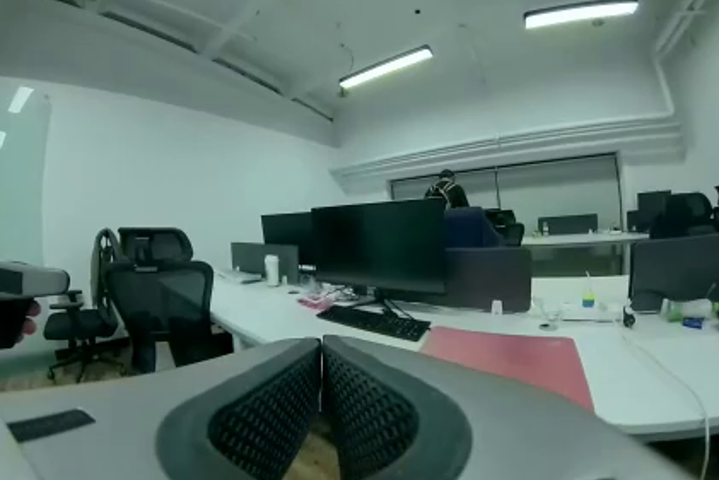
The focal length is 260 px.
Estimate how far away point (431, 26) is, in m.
2.57
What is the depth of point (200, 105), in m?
2.88
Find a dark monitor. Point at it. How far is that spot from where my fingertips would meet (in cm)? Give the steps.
Where the fingertips would meet: pixel (309, 330), depth: about 10.7 cm
Dark monitor: pixel (390, 245), depth: about 99.3 cm
Forward = object depth - fingertip depth = 99.3 - 10.7 = 88.6 cm
Right of the fingertips: about 26.2 cm
Down from the fingertips: about 8.8 cm
Distance = sqrt(forward^2 + right^2 + down^2) = sqrt(88.6^2 + 26.2^2 + 8.8^2) = 92.8 cm
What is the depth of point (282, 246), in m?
1.62
